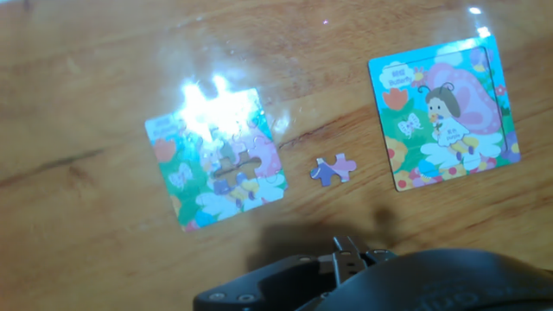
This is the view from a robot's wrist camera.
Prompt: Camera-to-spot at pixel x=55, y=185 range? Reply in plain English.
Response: The spot at pixel x=55, y=185 sits about 395 mm away.

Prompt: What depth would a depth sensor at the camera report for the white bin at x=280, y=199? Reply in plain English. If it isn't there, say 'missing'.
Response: missing

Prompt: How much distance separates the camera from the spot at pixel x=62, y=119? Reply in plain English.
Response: About 396 mm from the camera.

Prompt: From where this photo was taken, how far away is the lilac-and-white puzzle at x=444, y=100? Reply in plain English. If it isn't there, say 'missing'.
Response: The camera is 435 mm from the lilac-and-white puzzle at x=444, y=100.

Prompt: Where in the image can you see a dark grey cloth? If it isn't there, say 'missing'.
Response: missing

